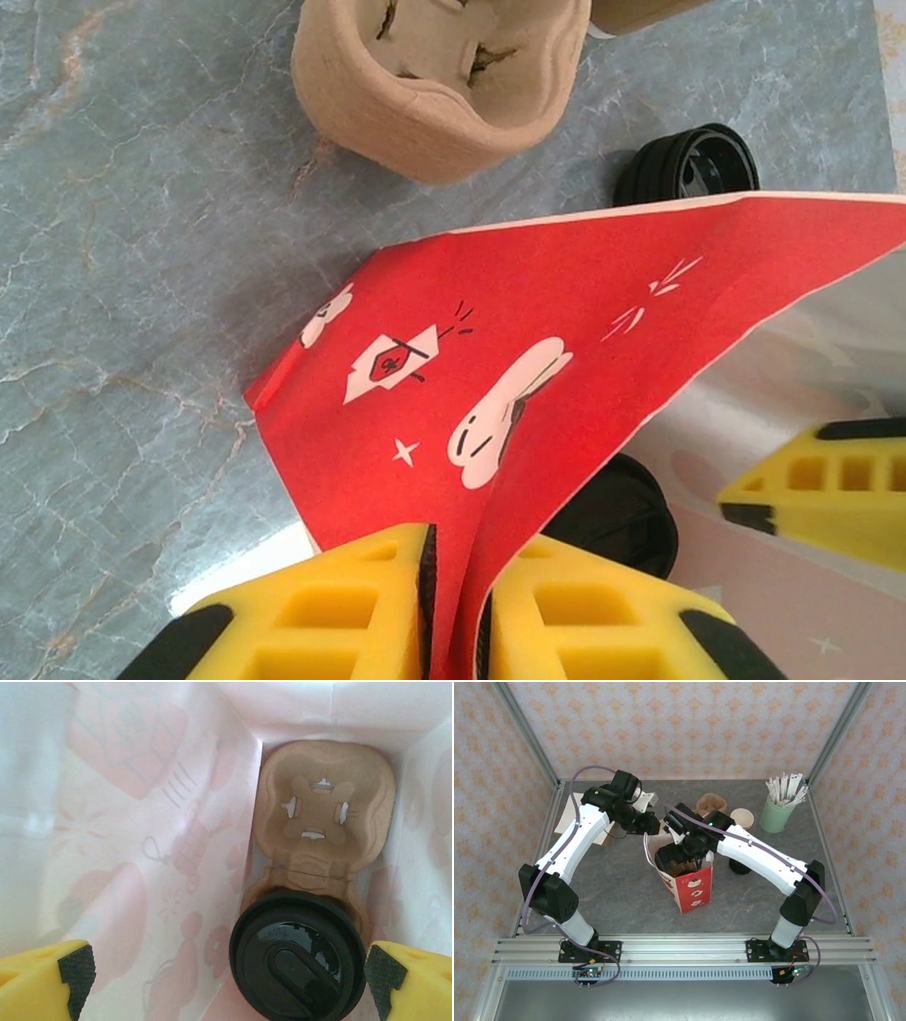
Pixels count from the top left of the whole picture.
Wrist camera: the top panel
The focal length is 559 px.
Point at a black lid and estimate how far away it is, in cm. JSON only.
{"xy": [688, 163], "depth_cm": 36.0}
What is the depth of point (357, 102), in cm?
20.9
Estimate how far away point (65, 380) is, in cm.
24.9
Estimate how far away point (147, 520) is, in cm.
26.9
